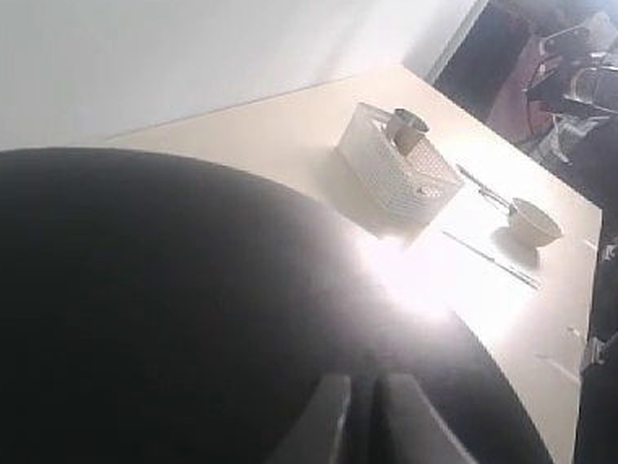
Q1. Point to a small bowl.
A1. (534, 221)

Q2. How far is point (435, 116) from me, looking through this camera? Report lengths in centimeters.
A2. approximately 175.5 cm

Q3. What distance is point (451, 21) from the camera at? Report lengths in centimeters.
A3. approximately 200.7 cm

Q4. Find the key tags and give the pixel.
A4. no key tags visible

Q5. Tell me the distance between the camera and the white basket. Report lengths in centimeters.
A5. approximately 117.2 cm

